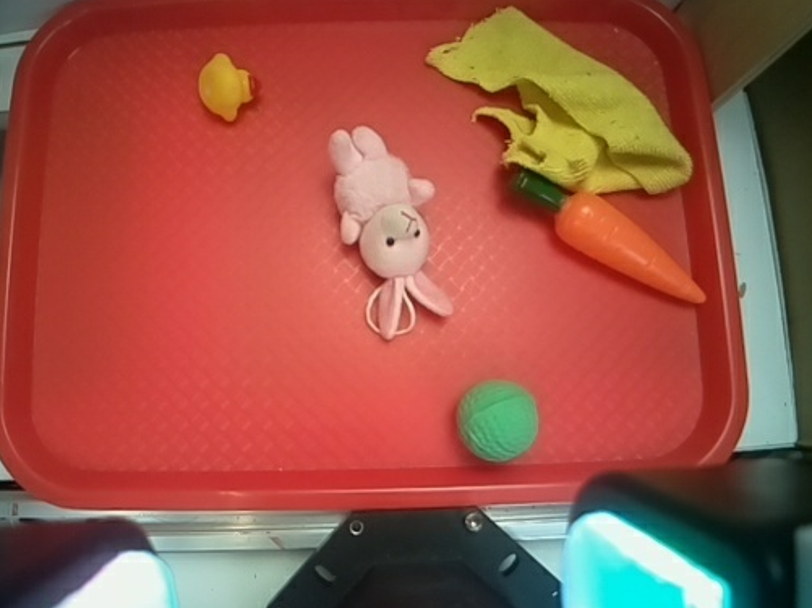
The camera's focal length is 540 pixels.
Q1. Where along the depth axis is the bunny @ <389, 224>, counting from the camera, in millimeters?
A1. 266 millimeters

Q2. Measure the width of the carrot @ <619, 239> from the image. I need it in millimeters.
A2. 27 millimeters

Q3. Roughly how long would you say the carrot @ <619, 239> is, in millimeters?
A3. 105 millimeters

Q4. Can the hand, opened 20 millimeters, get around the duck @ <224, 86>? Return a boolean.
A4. false

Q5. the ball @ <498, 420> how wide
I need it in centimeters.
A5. 4.0 centimeters

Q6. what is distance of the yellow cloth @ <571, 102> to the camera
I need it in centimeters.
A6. 28.5 centimeters

